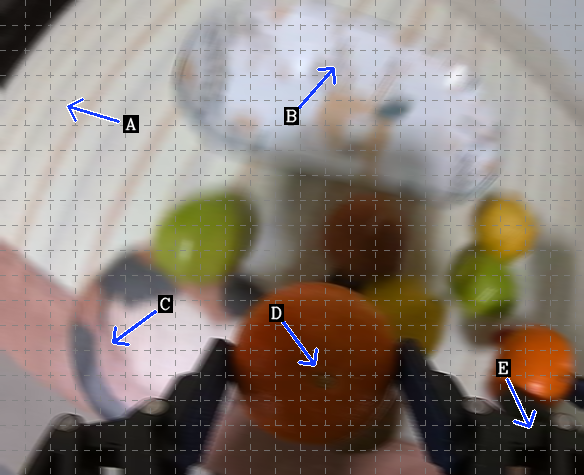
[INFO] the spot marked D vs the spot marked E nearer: The spot marked E.
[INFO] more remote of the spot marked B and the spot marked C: The spot marked B.
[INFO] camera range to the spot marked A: 21.5 cm.
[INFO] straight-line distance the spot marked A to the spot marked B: 23.8 cm.
